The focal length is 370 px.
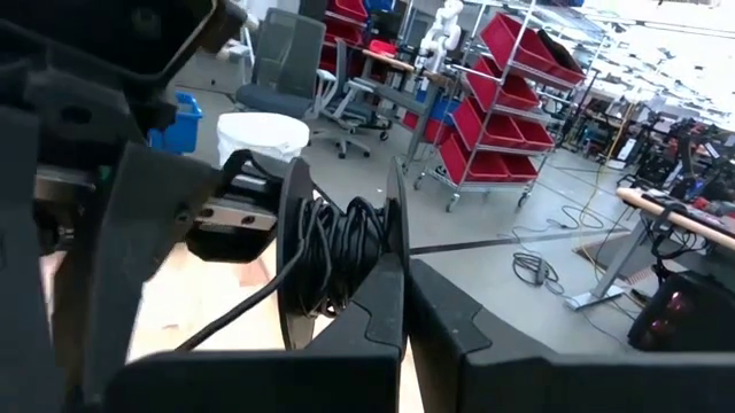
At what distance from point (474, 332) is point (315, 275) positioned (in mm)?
71

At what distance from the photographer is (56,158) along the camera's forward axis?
0.356 ft

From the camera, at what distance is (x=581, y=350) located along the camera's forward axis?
1945 millimetres

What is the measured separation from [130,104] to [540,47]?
133.18 inches

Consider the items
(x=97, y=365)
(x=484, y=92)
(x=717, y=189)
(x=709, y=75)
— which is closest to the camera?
(x=97, y=365)

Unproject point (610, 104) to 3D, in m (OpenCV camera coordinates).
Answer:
(3.496, -1.498, 5.336)

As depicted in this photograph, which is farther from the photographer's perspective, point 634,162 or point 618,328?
point 634,162

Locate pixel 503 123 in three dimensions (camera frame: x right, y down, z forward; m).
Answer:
(1.144, -0.723, 3.154)

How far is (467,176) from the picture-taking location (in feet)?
10.05

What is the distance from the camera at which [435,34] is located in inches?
125.82

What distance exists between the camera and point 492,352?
2.22 inches

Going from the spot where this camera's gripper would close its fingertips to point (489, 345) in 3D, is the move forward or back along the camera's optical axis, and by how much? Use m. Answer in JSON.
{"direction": "back", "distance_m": 0.050}

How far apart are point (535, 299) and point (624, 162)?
430.9 centimetres

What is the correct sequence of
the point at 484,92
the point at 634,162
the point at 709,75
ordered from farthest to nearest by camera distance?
the point at 634,162 > the point at 709,75 > the point at 484,92

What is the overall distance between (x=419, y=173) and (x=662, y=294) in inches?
79.49

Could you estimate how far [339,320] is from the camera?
2.61 inches

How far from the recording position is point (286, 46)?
9.052 ft

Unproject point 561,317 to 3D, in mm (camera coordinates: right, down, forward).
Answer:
(1126, 641, 2167)

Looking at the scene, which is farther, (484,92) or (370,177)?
(370,177)

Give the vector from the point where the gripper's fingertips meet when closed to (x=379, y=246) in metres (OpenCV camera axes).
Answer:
(-0.007, -0.006, 0.014)

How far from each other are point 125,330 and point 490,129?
10.579 ft

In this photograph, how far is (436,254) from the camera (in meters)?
2.42

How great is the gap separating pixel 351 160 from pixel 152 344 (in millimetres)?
3233

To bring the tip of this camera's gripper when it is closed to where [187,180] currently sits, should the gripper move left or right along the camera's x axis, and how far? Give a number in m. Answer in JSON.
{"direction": "left", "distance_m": 0.067}

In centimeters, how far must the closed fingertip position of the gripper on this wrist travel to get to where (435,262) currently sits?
227.5

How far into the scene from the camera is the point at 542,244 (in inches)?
120.78

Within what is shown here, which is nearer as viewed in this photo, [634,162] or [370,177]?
[370,177]
